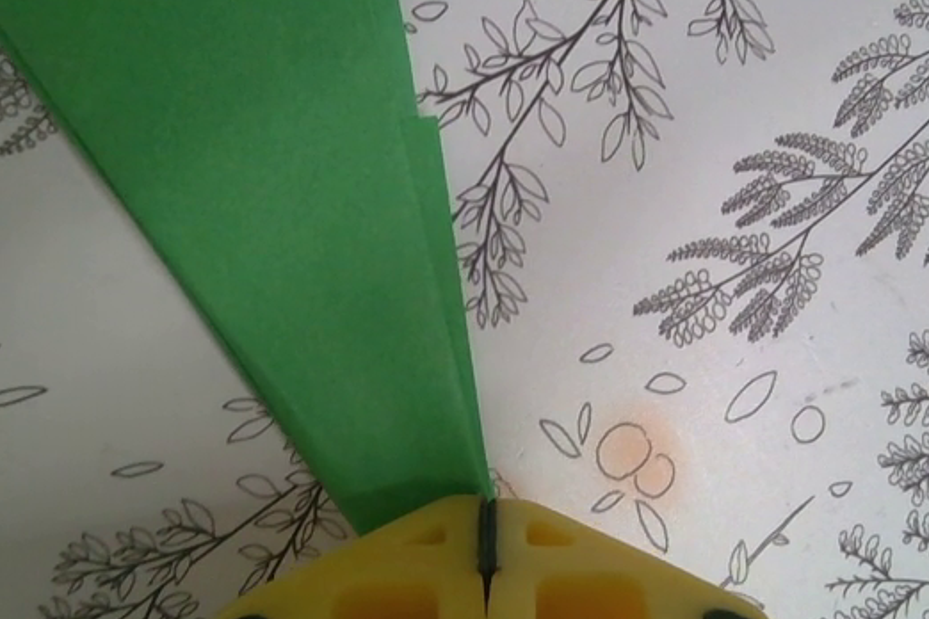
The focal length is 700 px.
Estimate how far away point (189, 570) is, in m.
0.088
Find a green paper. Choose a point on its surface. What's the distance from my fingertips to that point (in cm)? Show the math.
Where the fingertips would meet: pixel (485, 537), depth ≈ 9.4 cm
Green paper: pixel (194, 8), depth ≈ 8.9 cm
Forward = object depth - fingertip depth = 8.9 - 9.4 = -0.5 cm
Right of the fingertips ≈ -3.8 cm
Down from the fingertips ≈ -7.0 cm
Total distance = √(forward² + right² + down²) = √((-0.5)² + (-3.8)² + (-7.0)²) = 8.0 cm
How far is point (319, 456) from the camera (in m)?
0.091
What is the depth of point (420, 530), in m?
0.082
